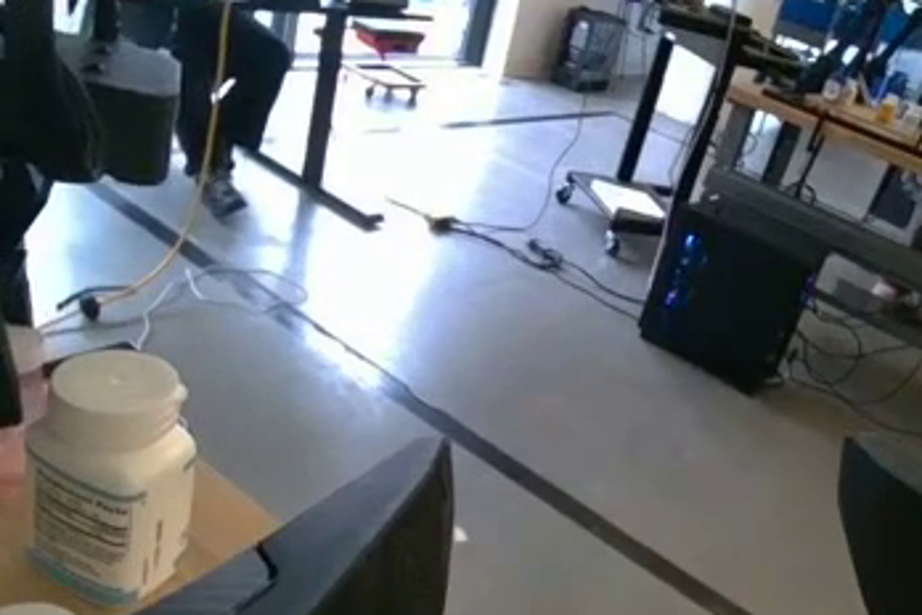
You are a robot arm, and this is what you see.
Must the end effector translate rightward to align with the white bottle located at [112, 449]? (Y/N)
N
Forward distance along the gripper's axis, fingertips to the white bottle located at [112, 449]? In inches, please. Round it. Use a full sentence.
In the pointing direction, the distance still to close between the jaws and the white bottle located at [112, 449] is 6 inches.
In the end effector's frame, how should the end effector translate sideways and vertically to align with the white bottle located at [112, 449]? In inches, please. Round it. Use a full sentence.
The sideways and vertical offset from the gripper's axis to the white bottle located at [112, 449] is 7 inches to the left and 3 inches down.
